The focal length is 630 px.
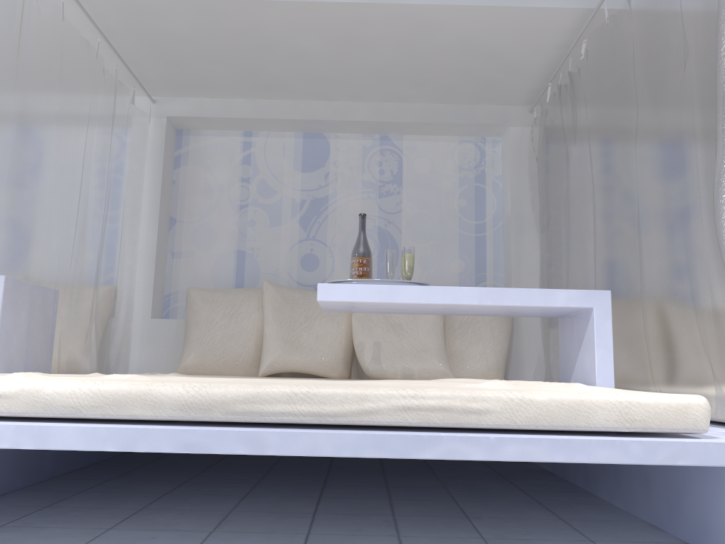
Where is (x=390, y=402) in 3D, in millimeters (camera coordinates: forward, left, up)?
(1450, -65, -302)

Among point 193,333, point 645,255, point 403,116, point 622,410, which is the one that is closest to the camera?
point 622,410

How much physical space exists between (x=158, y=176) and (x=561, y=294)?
239cm

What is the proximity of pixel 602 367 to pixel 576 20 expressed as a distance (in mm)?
1561

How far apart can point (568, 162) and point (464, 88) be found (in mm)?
799

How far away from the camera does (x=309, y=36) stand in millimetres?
2976

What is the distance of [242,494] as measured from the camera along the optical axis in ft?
7.28

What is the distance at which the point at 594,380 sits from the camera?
2243 mm

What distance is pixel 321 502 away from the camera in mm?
2106

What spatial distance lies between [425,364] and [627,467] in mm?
1228

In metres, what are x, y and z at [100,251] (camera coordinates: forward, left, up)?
(3.00, 1.25, 0.10)

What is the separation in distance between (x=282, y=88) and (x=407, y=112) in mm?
735

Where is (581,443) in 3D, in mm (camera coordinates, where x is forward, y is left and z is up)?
(1415, -494, -385)

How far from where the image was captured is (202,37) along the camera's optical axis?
9.86 ft

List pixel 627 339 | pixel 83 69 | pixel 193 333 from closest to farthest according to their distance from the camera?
pixel 627 339 < pixel 83 69 < pixel 193 333

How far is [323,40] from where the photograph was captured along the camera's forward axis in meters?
3.01

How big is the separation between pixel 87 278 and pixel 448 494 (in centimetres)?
181

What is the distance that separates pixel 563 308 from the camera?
7.55 ft

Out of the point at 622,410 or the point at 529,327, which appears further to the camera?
the point at 529,327

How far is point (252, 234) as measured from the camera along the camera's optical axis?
3756 mm

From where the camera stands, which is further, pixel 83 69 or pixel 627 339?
pixel 83 69

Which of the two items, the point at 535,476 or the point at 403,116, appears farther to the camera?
the point at 403,116

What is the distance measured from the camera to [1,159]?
7.09 ft
